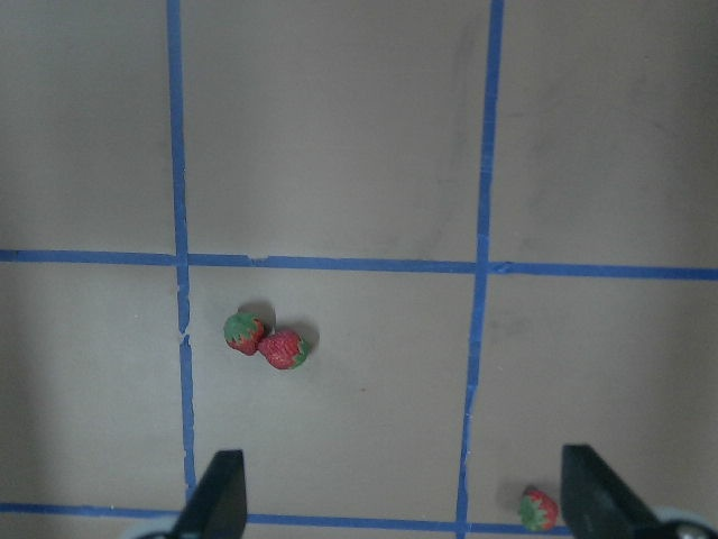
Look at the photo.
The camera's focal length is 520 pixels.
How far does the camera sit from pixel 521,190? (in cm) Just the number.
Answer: 40.8
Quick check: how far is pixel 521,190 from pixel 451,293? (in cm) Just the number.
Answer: 9.8
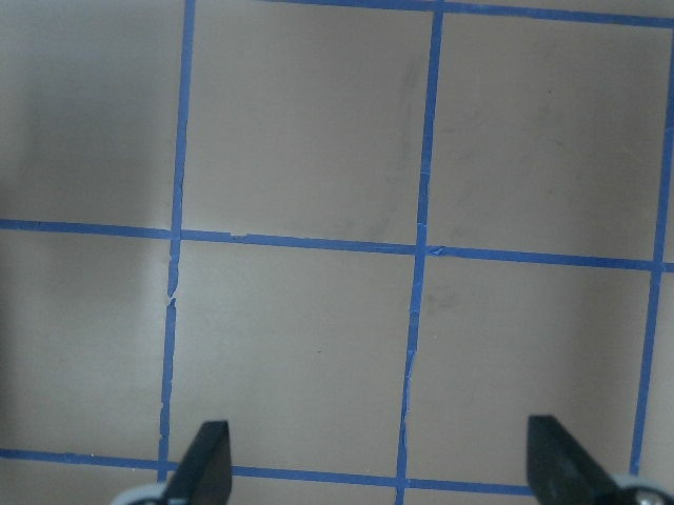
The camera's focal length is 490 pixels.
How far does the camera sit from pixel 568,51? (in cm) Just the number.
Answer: 47.1
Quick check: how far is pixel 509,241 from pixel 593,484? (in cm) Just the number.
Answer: 39.3
